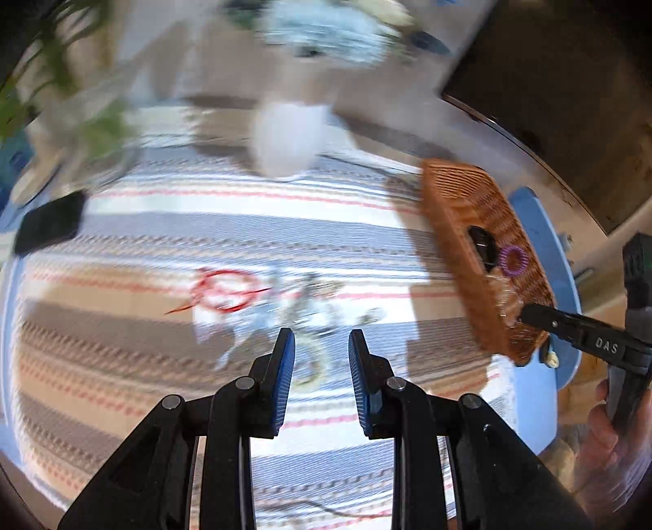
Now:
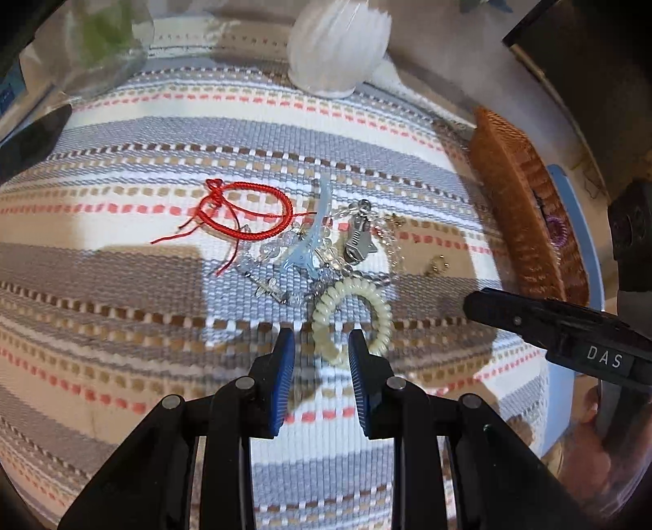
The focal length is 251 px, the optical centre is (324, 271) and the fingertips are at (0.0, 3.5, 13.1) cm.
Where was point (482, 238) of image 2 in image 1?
[426, 284]
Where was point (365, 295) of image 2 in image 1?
[311, 344]
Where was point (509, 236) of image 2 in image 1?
[456, 276]
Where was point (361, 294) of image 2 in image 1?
[308, 344]
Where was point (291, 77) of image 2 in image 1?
[256, 168]
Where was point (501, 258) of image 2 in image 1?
[446, 299]
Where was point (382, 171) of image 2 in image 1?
[330, 243]
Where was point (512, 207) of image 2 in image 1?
[455, 252]
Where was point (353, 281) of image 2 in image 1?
[302, 334]
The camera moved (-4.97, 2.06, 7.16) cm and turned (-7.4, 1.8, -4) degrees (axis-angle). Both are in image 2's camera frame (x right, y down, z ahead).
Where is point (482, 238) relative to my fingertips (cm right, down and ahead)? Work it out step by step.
Match in image 1: (426, 284)
Lens distortion: too large to triangulate
Estimated depth ≈ 22.5 cm
Right of the camera ≈ 16.7 cm
Down from the camera ≈ -3.5 cm
Offset = (right, down, depth) − fingertips = (16.7, -3.5, 22.5) − (0.0, 3.5, 13.1) = (16.7, -7.0, 9.4) cm
Is that point where the fingertips would close? no
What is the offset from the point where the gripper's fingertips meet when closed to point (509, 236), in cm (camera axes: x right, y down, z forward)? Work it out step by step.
Match in image 1: (456, 276)
Lens distortion: too large to triangulate
Estimated depth ≈ 23.3 cm
Right of the camera ≈ 21.6 cm
Down from the camera ≈ -4.1 cm
Offset = (right, down, depth) − fingertips = (21.6, -4.1, 23.3) − (0.0, 3.5, 13.1) = (21.6, -7.6, 10.2) cm
Is that point where the fingertips would close? no
